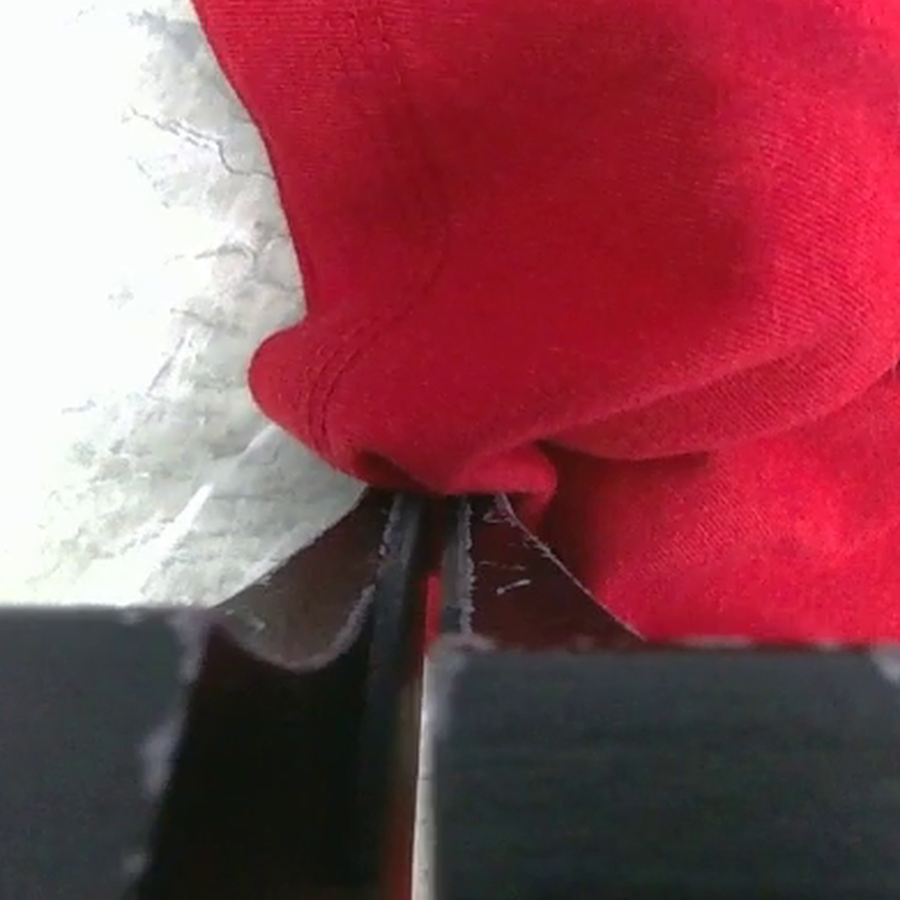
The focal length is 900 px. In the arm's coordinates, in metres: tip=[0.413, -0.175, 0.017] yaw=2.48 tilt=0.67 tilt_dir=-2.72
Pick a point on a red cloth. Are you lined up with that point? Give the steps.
Red cloth: pixel (746, 153)
Where the gripper would land if it went straight down: (438, 452)
Offset right in the image ~ 0.026 m
Offset up in the image ~ 0.052 m
Image right, in the arm's axes = (cos(yaw), sin(yaw)) = (cos(2.48), sin(2.48)) = (-0.789, 0.614)
Image up, in the arm's axes = (-sin(yaw), cos(yaw)) = (-0.614, -0.789)
Move = offset right * image right + offset up * image up = 0.026 * (-0.789, 0.614) + 0.052 * (-0.614, -0.789) = (-0.052, -0.025) m
Goal = tip + move = (0.413, -0.175) + (-0.052, -0.025) = (0.361, -0.200) m
Length of the move = sqrt((-0.052)**2 + (-0.025)**2) = 0.058 m
Lined up (within 0.02 m)? 0.058 >= 0.02, so no
